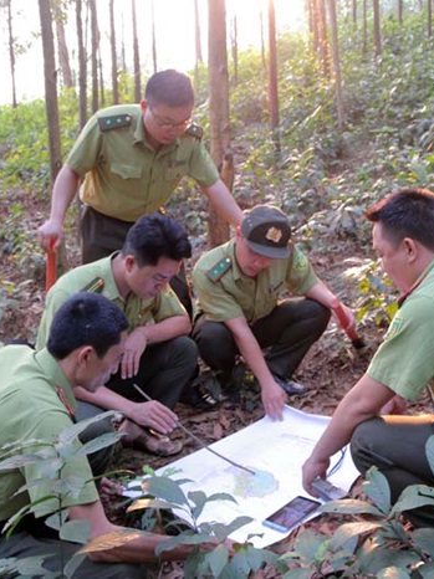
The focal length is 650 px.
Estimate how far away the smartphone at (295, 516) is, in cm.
261.3
